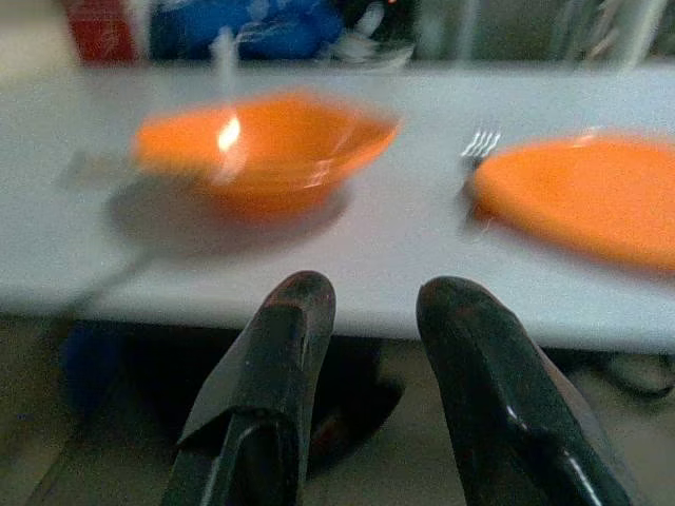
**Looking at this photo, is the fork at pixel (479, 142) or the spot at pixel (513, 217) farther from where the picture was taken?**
The fork at pixel (479, 142)

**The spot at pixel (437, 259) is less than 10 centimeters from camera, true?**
No

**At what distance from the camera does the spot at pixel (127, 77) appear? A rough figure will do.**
Around 83 centimeters

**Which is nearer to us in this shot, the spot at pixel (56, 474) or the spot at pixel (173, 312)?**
The spot at pixel (173, 312)

